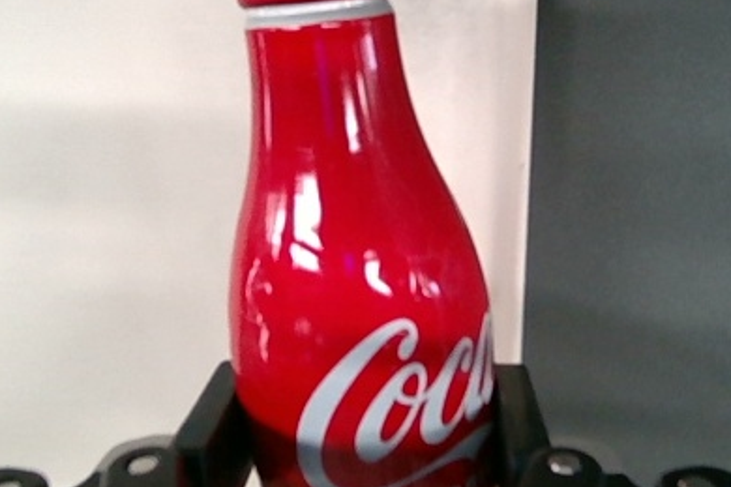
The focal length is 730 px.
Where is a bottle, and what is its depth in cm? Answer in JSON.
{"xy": [360, 338], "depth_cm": 10.9}
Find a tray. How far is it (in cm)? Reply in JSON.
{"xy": [23, 66], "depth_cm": 25.1}
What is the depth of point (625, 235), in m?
0.237
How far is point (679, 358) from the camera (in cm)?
24.0
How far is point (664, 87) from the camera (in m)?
0.231
